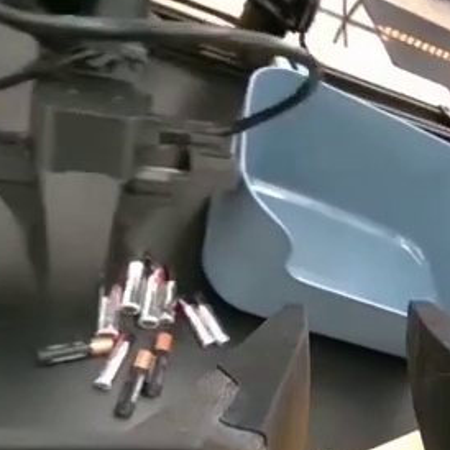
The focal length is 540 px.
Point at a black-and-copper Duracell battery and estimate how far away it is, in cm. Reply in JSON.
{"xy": [143, 360], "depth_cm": 34.5}
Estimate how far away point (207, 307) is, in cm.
40.2
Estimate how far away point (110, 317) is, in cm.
35.8
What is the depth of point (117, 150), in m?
0.249
